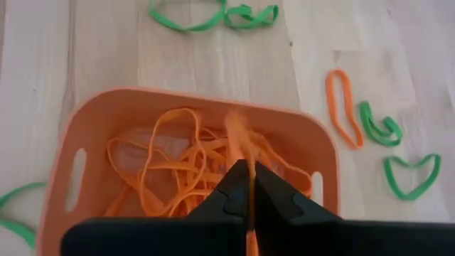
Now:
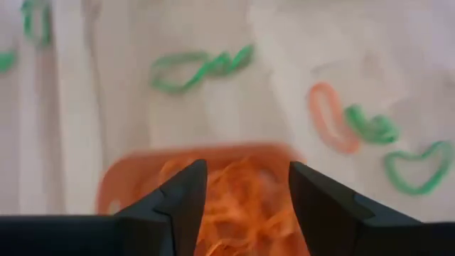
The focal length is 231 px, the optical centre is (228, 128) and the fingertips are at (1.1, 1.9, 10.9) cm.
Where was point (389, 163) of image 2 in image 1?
[387, 165]
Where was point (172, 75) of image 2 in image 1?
[176, 10]
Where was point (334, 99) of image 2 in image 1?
[349, 90]
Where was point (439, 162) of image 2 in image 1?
[428, 173]
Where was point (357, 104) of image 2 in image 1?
[368, 102]
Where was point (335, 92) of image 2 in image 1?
[351, 83]
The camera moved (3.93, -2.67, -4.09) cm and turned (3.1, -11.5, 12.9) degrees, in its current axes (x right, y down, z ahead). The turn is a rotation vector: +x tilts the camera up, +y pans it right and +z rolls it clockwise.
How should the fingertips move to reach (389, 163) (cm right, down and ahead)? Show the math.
In image 1: (387, 165)
Lens distortion: small
Without the rotation = (387, 165) rotated by (-3.1, 11.5, -12.9) degrees = (476, 136)
Parallax in x = 476 − 389 = 87 px
Pixels from centre = 476 − 228 = 248 px
Depth = (focal length × move right − pixels from centre × move ahead) ÷ parallax = (231 × 3.93 − 248 × (-4.09)) ÷ 87 = (907.83 − (-1014.32)) ÷ 87 = 1922.15 ÷ 87 = 22.1 cm
Right of the camera ≈ 15.6 cm
Down from the camera ≈ 3.3 cm
Offset = (right, down, depth) − fingertips = (15.6, 3.3, 22.1) − (1.1, 1.9, 10.9) = (14.5, 1.4, 11.2) cm
Between the fingers? no
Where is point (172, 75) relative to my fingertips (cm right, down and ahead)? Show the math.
In image 1: (176, 10)
Lens distortion: small
Without the rotation = (176, 10) rotated by (-3.1, 11.5, -12.9) degrees = (201, 38)
Parallax in y = 38 − 75 = -37 px
Pixels from centre = 38 − 128 = -90 px
Depth = (focal length × move down − pixels from centre × move ahead) ÷ parallax = (231 × (-2.67) − (-90) × (-4.09)) ÷ (-37) = (-616.77 − 368.1) ÷ (-37) = -984.87 ÷ (-37) = 26.6 cm
Right of the camera = (x − centre x) × depth ÷ focal length = (172 − 228) × 26.6 ÷ 231 = -6.4 cm
Down from the camera = (y − centre y) × depth ÷ focal length = (75 − 128) × 26.6 ÷ 231 = -6.1 cm
Offset = (right, down, depth) − fingertips = (-6.4, -6.1, 26.6) − (1.1, 1.9, 10.9) = (-7.5, -8.0, 15.7) cm
Between the fingers? no
